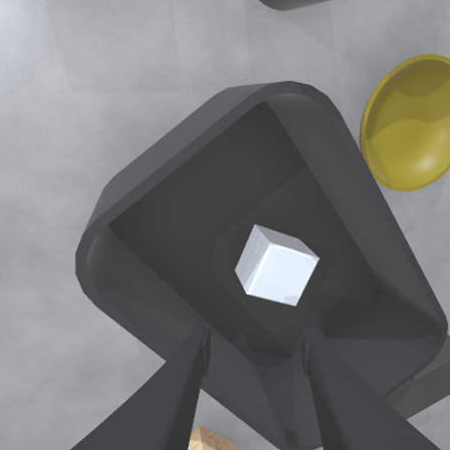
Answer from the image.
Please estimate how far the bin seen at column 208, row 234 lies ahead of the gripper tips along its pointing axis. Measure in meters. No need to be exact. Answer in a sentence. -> The approach depth from the fingertips to the bin seen at column 208, row 234 is about 0.12m.
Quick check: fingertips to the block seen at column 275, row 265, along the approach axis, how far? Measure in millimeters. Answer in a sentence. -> In the gripper's forward direction, the gap from the tips to the block seen at column 275, row 265 measures 90mm.
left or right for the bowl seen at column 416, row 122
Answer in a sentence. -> In this image, the bowl seen at column 416, row 122 sits on the gripper's right.
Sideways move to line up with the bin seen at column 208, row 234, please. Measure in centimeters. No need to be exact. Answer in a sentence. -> The side offset from the fingertips to the bin seen at column 208, row 234 works out to 3cm left.
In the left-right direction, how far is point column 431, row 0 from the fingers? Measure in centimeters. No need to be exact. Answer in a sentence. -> The side offset from the fingertips to point column 431, row 0 works out to 12cm right.
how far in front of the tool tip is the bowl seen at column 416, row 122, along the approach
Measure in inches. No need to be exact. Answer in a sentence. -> Measured along the approach axis, the fingertips are short of the bowl seen at column 416, row 122 by 6in.
